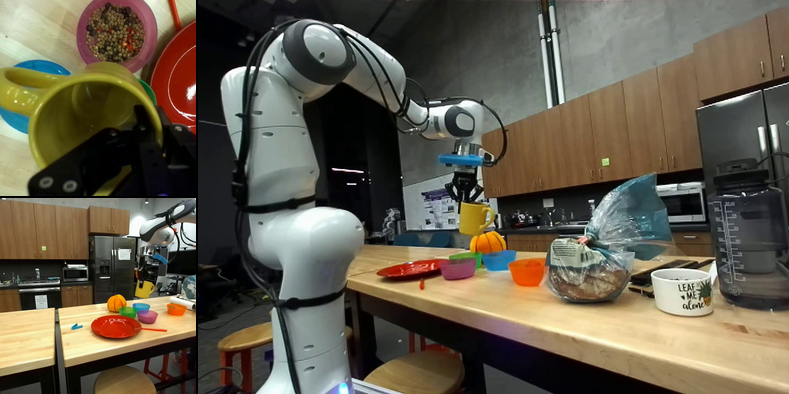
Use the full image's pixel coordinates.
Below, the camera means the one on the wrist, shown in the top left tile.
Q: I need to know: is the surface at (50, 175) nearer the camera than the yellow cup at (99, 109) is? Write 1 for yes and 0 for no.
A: 1
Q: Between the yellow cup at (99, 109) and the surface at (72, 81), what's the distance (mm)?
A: ~104 millimeters
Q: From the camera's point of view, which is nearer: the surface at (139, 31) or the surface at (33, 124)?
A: the surface at (33, 124)
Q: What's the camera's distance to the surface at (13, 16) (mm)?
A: ~297 millimeters
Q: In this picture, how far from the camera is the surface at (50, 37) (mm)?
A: ~314 millimeters
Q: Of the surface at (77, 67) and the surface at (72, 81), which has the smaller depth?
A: the surface at (72, 81)
